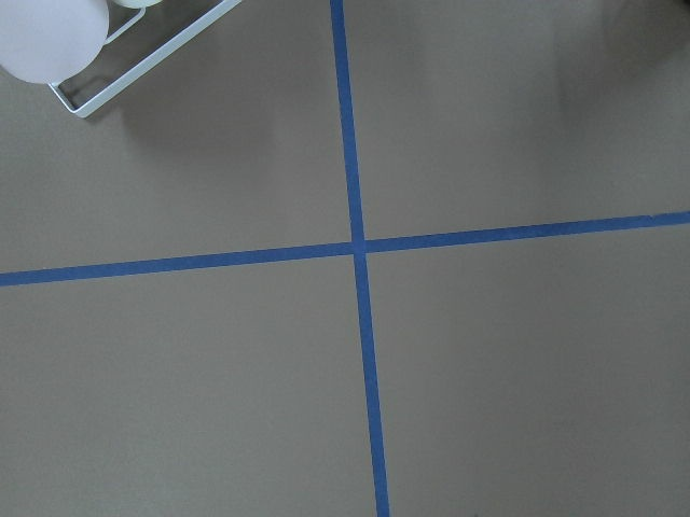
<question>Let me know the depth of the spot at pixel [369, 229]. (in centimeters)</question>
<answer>about 39.3 centimeters</answer>
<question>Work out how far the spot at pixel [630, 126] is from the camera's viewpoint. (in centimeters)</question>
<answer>about 39.7 centimeters</answer>
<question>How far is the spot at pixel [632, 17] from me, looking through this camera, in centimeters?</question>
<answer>about 39.8 centimeters</answer>
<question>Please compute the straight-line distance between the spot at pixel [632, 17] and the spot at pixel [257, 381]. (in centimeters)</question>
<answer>about 41.5 centimeters</answer>
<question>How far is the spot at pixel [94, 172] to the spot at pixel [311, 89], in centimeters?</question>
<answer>about 18.0 centimeters</answer>
